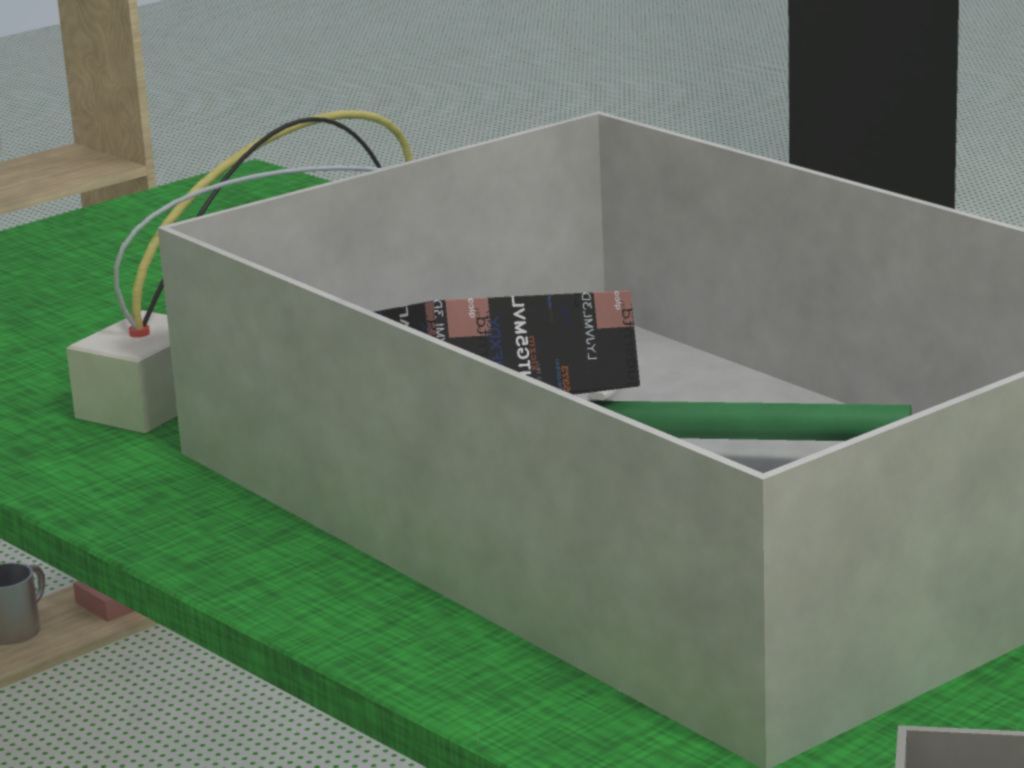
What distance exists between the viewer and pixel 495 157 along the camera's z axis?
184.6 cm

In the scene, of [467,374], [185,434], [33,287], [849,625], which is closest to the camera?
[849,625]

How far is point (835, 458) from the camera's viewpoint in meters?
1.27

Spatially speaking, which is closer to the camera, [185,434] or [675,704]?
[675,704]

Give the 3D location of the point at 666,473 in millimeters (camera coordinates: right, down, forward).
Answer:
(83, 48, 1299)

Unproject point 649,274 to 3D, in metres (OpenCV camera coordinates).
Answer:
(0.108, -0.086, 1.902)

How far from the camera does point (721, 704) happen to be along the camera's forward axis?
1315 mm

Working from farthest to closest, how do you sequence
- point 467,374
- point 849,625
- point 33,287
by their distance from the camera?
point 33,287
point 467,374
point 849,625

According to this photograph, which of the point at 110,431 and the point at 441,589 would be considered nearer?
the point at 441,589

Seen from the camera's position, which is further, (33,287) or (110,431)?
(33,287)

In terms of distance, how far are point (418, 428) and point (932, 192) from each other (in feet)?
9.24

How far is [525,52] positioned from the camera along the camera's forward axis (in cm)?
580.7

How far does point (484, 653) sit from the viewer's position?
1.44 meters

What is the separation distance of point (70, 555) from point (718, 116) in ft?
12.20

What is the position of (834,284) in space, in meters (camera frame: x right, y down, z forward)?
(0.230, -0.071, 1.738)

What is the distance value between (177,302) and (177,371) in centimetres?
5.5

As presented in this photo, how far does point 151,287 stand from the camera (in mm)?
2087

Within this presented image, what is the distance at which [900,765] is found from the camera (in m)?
1.21

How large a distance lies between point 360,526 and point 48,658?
5.020 feet

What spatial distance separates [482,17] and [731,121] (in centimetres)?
120.5

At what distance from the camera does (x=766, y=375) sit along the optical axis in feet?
5.97

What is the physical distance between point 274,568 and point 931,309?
19.05 inches

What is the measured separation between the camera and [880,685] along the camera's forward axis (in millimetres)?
1342
